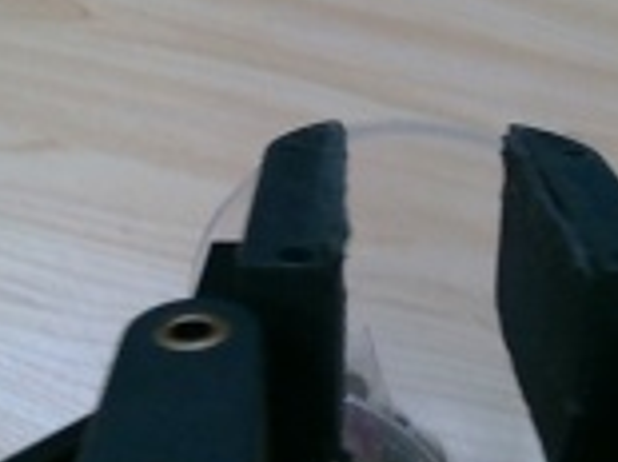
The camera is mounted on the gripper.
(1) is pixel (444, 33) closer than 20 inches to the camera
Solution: Yes.
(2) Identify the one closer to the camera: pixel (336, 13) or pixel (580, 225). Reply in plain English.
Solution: It's pixel (580, 225).
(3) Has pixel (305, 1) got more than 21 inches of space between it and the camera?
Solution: No.
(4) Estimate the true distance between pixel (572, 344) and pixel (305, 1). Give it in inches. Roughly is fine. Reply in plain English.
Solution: I'd say 10 inches.
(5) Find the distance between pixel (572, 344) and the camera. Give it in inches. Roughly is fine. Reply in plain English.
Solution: The depth is 3 inches.
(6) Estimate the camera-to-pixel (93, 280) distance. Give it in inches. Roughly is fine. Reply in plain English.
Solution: Maybe 9 inches.
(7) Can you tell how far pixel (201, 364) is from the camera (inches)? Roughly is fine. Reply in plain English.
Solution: Depth: 3 inches.
